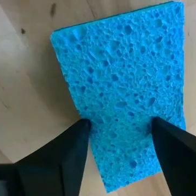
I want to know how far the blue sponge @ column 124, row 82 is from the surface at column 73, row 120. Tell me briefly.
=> Straight line: 4.1 cm.
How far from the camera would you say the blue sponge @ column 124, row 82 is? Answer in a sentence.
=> It's 8.9 cm away.
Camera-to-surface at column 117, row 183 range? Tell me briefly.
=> Roughly 11.6 cm.
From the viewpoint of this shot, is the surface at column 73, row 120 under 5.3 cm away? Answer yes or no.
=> No
